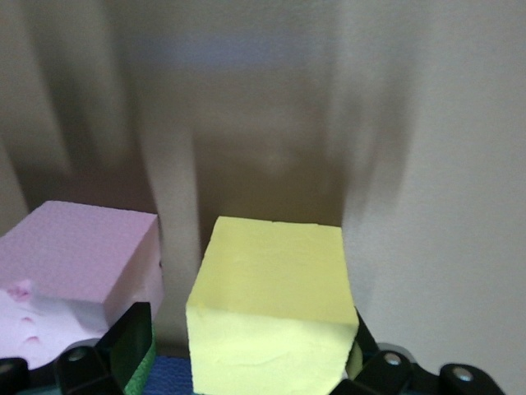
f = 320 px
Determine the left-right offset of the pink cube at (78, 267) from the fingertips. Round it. From here, 0.07 metres left.
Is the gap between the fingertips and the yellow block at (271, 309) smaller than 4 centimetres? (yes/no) No.
